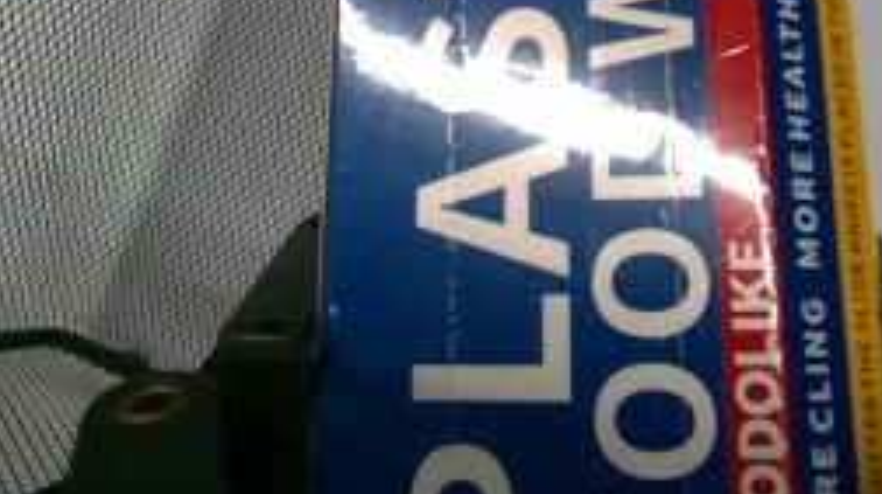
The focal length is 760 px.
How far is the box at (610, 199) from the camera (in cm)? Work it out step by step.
True size ≈ 5.4 cm
Edges: (330, 199), (866, 199)
Apparent size = 866 − 330 = 536 px
Distance = focal length × true size / apparent size = 760 × 5.4 / 536 = 7.7 cm
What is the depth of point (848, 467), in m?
0.070
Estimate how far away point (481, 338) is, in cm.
7.5
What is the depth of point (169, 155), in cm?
28.4
